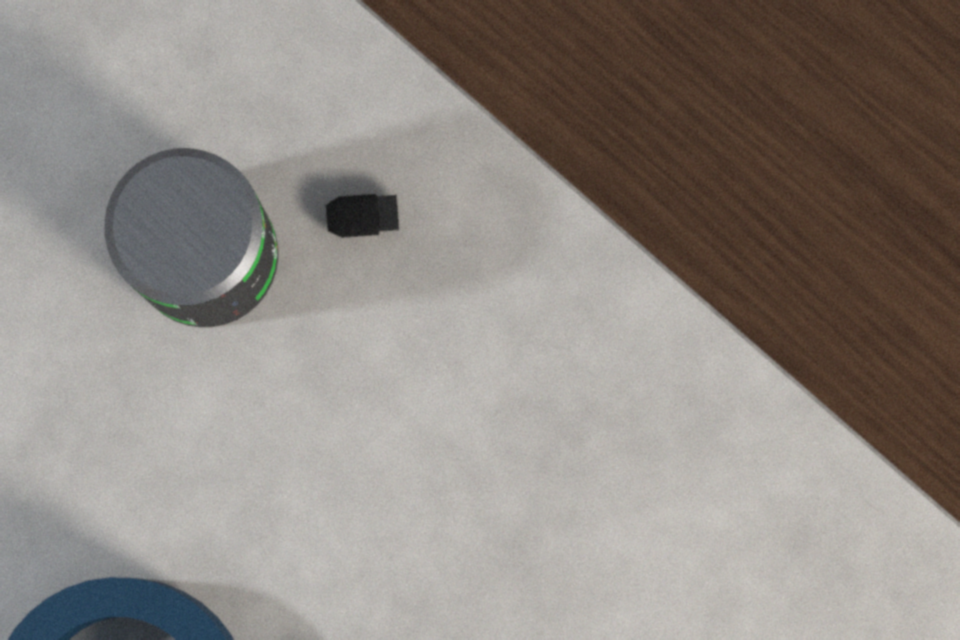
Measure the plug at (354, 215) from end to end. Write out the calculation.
True span ≈ 3.2 cm
Opposite edges: (326, 218), (397, 213)
Apparent span = √((397 − 326)² + (218 − 213)²) = 71 px
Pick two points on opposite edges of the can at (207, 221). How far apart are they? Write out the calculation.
True span ≈ 6.5 cm
Opposite edges: (138, 292), (248, 181)
Apparent span = √((248 − 138)² + (292 − 181)²) = 156 px
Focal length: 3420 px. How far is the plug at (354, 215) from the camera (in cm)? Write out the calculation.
Distance = focal length × true span ÷ apparent span = 3420 × 3.2 ÷ 71 = 154.1 cm
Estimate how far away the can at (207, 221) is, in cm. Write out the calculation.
Distance = focal length × true span ÷ apparent span = 3420 × 6.5 ÷ 156 = 142.5 cm
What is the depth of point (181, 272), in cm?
142.1
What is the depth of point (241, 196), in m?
1.424
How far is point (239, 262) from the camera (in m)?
1.421
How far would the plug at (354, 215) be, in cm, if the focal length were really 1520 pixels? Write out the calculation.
Distance = focal length × true span ÷ apparent span = 1520 × 3.2 ÷ 71 = 68.5 cm
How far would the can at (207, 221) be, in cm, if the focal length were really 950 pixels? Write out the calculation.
Distance = focal length × true span ÷ apparent span = 950 × 6.5 ÷ 156 = 39.6 cm
